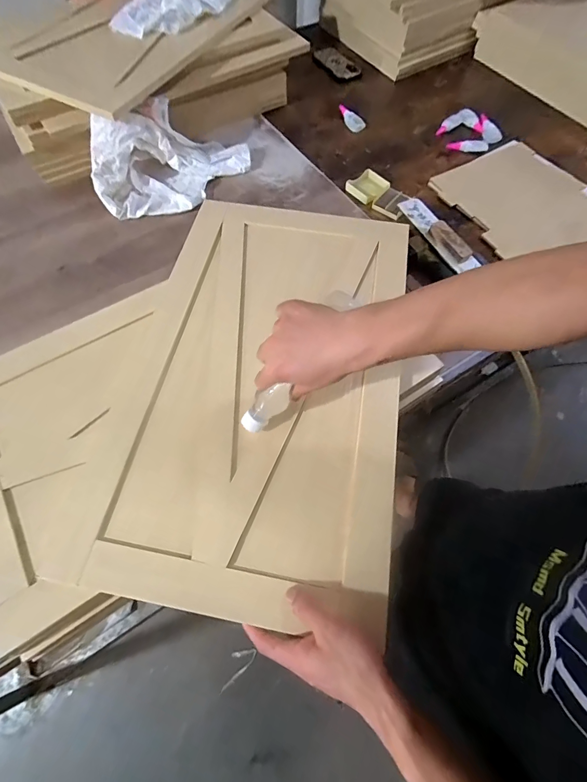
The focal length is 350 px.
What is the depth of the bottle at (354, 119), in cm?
91.8
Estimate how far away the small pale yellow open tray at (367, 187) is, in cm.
80.9
